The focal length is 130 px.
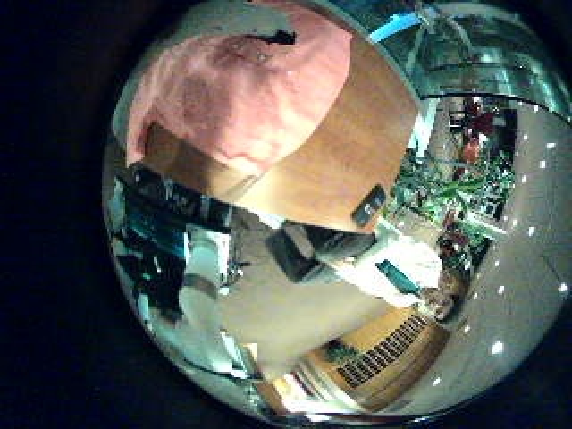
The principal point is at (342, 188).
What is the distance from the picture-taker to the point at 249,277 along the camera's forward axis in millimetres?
973

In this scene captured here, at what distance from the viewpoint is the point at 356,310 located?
7.571ft

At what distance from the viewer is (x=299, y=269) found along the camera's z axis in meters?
0.696

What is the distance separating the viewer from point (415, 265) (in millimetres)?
654

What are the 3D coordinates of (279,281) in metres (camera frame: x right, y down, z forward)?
(-0.676, 0.986, 1.164)

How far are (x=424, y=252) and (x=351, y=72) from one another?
3.027 ft

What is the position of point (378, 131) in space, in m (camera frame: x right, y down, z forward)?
(0.115, -0.190, 0.414)

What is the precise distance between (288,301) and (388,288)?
4.601ft

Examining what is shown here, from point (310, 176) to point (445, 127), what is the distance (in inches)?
135.54

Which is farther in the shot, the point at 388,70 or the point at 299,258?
the point at 299,258

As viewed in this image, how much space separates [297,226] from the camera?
3.405 feet

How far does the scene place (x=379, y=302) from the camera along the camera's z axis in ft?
9.372

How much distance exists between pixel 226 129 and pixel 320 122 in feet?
0.701

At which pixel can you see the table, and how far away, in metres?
(349,134), 0.359 metres

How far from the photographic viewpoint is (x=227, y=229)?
11.72 inches

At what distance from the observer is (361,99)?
35.0 centimetres

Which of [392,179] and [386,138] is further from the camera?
[392,179]
